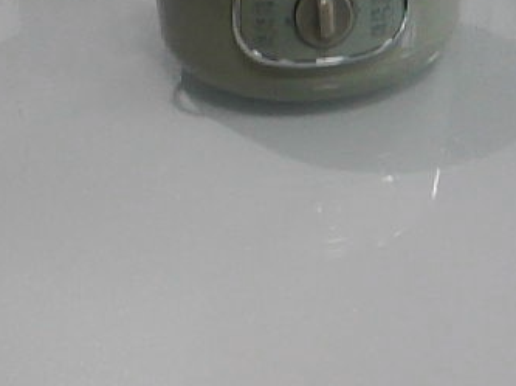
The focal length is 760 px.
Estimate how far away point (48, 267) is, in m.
0.472
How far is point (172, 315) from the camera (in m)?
0.428
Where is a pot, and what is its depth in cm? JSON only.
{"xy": [273, 13], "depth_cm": 51.7}
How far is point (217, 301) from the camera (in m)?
0.433
